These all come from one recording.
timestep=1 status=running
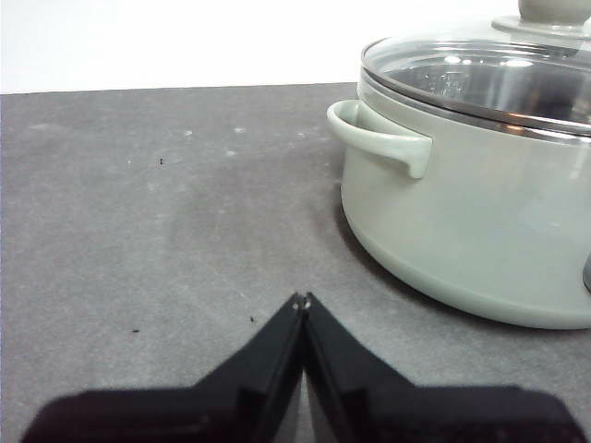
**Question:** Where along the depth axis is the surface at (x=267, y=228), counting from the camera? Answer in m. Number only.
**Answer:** 0.362

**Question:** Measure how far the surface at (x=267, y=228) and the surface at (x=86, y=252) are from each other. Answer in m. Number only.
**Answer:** 0.142

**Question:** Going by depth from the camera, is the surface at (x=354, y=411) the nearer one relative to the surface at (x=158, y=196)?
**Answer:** Yes.

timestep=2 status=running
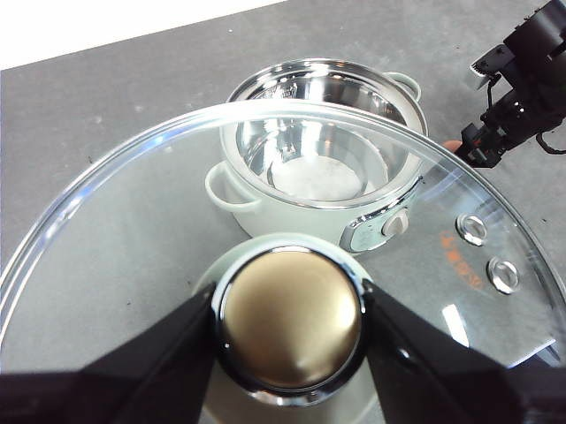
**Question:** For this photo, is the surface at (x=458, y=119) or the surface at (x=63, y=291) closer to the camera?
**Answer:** surface at (x=63, y=291)

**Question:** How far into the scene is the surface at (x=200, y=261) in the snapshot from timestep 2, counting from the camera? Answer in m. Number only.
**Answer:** 0.507

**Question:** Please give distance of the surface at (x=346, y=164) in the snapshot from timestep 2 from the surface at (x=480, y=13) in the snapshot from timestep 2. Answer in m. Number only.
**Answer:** 0.551

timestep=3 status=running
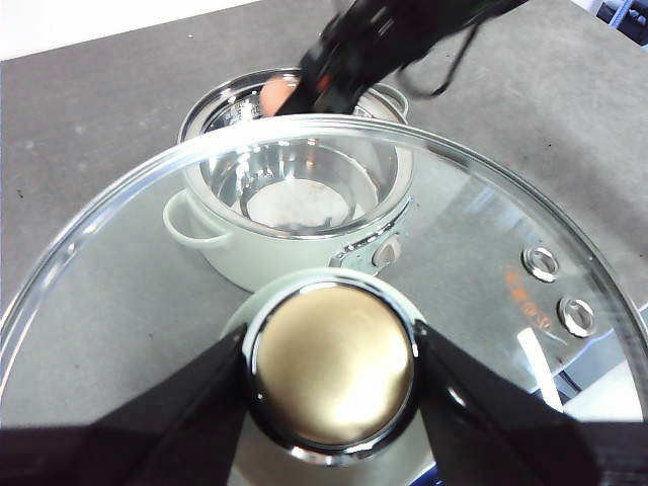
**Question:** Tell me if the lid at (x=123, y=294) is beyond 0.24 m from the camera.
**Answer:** Yes.

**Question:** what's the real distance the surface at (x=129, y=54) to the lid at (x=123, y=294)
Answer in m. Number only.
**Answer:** 0.434

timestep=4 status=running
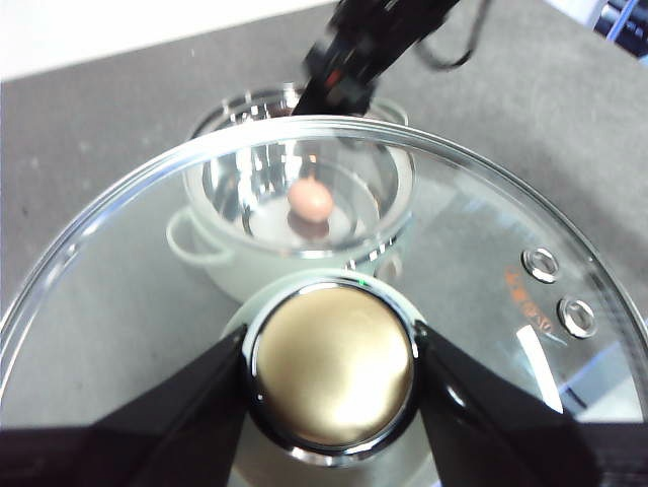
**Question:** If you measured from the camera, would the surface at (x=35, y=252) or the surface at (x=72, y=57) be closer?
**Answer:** surface at (x=35, y=252)

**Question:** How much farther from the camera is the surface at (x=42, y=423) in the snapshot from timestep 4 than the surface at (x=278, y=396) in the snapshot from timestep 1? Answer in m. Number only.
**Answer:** 0.340

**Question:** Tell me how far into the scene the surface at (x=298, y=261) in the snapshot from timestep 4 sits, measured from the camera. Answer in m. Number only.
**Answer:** 0.419

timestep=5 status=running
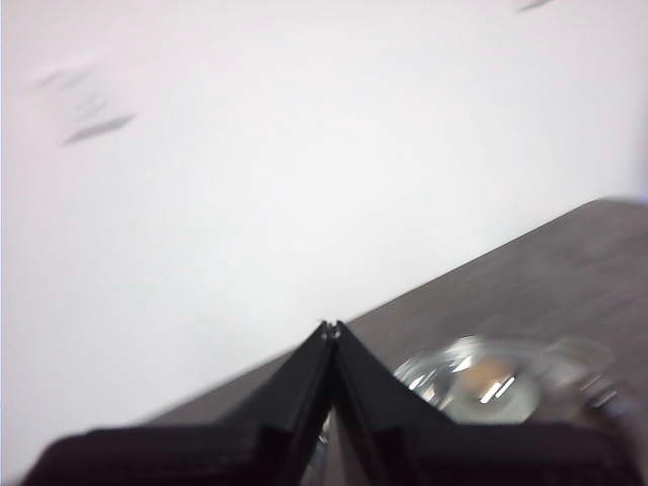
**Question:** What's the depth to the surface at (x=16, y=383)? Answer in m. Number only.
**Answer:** 0.705

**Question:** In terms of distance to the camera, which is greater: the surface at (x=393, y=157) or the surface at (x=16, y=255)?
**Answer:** surface at (x=393, y=157)

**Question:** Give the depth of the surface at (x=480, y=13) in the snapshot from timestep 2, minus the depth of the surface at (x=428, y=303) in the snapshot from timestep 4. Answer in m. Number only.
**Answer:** 0.320

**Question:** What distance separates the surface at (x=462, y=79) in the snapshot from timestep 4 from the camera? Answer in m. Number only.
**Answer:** 0.802

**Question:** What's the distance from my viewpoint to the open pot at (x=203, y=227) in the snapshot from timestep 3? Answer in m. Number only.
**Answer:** 0.425

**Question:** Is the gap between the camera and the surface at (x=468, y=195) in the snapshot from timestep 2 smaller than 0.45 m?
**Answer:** Yes.

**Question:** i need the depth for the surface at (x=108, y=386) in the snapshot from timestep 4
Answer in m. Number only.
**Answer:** 0.450

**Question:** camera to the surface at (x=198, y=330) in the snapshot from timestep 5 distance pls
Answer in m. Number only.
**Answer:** 0.785

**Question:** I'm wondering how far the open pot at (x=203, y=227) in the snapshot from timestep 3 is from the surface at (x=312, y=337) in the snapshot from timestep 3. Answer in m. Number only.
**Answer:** 0.342

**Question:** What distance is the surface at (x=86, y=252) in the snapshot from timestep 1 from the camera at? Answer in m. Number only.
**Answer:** 0.326

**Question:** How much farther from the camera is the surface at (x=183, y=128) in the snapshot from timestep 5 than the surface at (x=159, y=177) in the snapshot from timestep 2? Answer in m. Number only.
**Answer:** 0.120

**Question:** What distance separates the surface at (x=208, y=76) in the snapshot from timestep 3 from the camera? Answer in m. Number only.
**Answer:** 0.717

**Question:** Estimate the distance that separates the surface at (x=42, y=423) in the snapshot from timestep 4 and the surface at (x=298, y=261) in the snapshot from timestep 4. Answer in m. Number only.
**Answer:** 0.281

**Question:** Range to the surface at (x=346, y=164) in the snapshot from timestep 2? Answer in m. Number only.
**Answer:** 0.553

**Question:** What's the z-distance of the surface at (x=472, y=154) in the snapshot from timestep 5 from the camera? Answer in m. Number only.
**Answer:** 0.905

